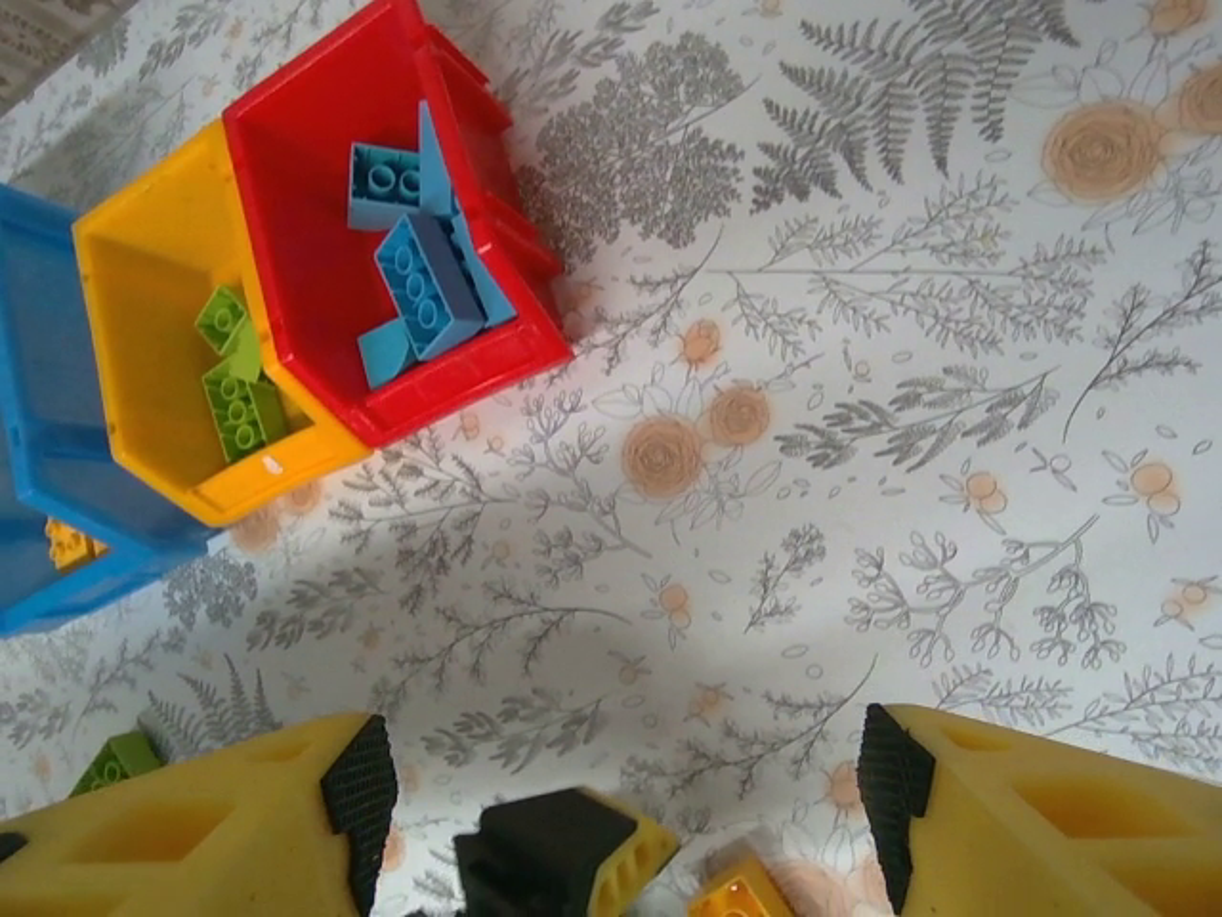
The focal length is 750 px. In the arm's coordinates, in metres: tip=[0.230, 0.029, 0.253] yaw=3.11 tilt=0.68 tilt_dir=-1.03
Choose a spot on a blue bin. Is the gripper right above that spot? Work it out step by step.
Blue bin: pixel (62, 476)
Where the gripper would land: (847, 600)
Offset right in the picture ≈ -0.364 m
Offset up in the picture ≈ 0.062 m
Picture right, in the arm's axes = (cos(yaw), sin(yaw)) = (cos(3.11), sin(3.11)) = (-1.000, 0.032)
Picture up, in the arm's axes = (-sin(yaw), cos(yaw)) = (-0.032, -1.000)
Move = offset right × picture right + offset up × picture up = -0.364 × (-1.000, 0.032) + 0.062 × (-0.032, -1.000) = (0.362, -0.074) m
New position = tip + move = (0.230, 0.029) + (0.362, -0.074) = (0.592, -0.045) m
Length of the move = √(0.362² + (-0.074)²) = 0.369 m
Lined up (within 0.02 m)? 0.369 ≥ 0.02, so no
